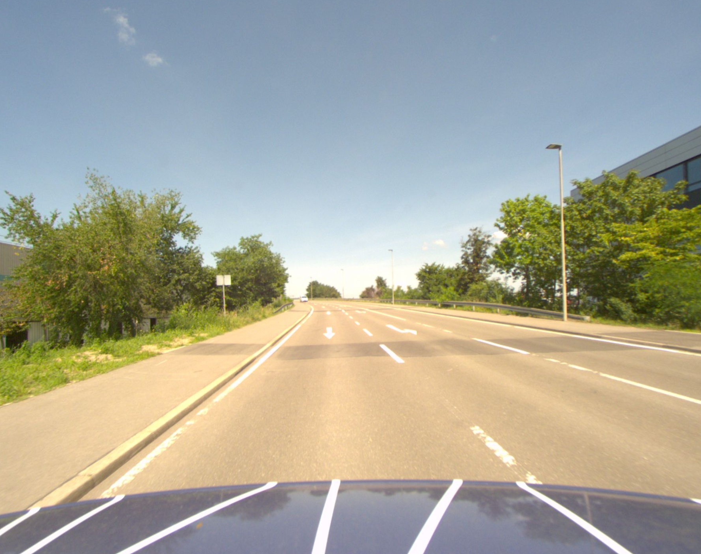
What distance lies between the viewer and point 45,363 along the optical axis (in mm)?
8457

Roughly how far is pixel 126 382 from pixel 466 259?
31.3m

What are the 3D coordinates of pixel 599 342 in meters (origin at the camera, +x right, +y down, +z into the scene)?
(7.63, 2.03, 11.27)

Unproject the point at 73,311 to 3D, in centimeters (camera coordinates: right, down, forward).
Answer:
(-912, 115, 1144)

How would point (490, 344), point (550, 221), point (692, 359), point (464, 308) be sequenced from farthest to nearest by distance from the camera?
point (464, 308) > point (550, 221) > point (490, 344) > point (692, 359)

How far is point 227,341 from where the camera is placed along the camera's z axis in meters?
13.1

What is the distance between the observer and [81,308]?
1329cm

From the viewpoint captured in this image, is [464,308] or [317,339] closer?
[317,339]

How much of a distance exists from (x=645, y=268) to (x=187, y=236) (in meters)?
20.7

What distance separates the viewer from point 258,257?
40.4 meters

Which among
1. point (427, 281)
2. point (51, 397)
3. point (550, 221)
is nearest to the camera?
point (51, 397)

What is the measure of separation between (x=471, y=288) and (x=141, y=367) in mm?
28193

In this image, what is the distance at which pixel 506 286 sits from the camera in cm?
2944

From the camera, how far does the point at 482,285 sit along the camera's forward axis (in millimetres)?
33550

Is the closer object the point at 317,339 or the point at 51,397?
the point at 51,397

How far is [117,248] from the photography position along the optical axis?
13792mm

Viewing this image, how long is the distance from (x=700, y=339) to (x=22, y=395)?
16.4 meters

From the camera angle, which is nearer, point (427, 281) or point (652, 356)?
point (652, 356)

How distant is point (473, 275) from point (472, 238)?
3437 millimetres

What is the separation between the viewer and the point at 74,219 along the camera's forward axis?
1526 cm

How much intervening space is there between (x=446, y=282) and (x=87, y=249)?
3653 cm

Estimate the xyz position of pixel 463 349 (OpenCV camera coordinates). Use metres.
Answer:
(3.35, 2.18, 10.73)

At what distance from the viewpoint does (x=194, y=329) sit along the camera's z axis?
51.5ft
